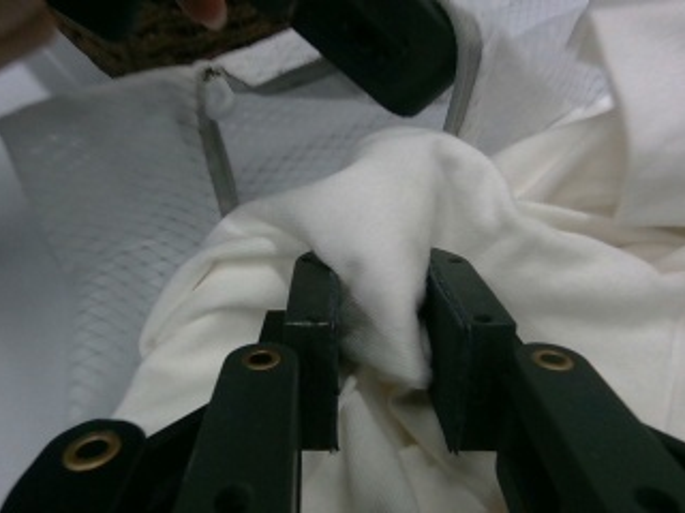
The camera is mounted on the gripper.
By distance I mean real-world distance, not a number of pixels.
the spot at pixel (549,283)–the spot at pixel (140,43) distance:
8.1 in
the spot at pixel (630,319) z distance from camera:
5.1 in
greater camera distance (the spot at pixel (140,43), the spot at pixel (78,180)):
The spot at pixel (140,43)
